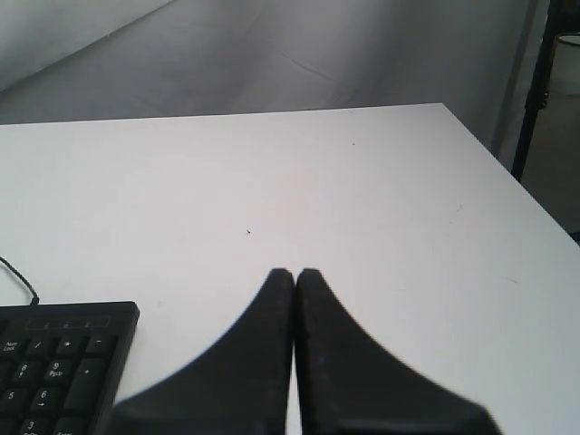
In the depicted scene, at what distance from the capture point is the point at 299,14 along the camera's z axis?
73.9 centimetres

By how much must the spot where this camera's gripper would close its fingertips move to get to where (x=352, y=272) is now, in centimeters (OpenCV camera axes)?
(5.0, 2.4, 24.0)

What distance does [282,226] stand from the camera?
0.41m

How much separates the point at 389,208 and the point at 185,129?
0.977ft

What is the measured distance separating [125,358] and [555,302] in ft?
1.00

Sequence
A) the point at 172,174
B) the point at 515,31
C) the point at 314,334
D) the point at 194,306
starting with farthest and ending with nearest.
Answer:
the point at 515,31 > the point at 172,174 > the point at 194,306 > the point at 314,334

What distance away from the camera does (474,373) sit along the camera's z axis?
0.28m

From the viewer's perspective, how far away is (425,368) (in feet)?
0.94

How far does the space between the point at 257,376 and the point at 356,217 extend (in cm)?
36.2

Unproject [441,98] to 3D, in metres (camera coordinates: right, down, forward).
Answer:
(0.292, -0.195, 0.859)

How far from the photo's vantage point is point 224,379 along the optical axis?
0.06 m

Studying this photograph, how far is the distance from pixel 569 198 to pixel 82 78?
1.37 meters

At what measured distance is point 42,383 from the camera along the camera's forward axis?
26.0cm

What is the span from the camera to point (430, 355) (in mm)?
295

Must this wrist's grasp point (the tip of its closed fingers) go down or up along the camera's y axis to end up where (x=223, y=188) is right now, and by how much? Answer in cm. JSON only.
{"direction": "up", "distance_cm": 4.5}

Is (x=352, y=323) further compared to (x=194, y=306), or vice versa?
(x=194, y=306)

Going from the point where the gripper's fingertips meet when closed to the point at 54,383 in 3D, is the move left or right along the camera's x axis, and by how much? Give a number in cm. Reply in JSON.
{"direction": "left", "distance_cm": 13.7}

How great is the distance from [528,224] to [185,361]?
12.51 inches

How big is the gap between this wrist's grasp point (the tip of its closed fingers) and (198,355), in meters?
0.20

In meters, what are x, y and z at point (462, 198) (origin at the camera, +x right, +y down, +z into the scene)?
(0.172, -0.002, 0.444)

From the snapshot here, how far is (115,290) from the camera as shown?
347mm

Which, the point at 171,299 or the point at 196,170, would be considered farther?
the point at 196,170

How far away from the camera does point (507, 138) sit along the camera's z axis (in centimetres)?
90.8

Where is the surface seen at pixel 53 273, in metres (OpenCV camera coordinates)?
(-0.191, 0.059, 0.364)

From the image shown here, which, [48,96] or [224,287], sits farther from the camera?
[48,96]

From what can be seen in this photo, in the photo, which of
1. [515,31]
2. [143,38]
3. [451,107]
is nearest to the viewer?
[143,38]

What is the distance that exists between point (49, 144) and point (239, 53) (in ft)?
1.15
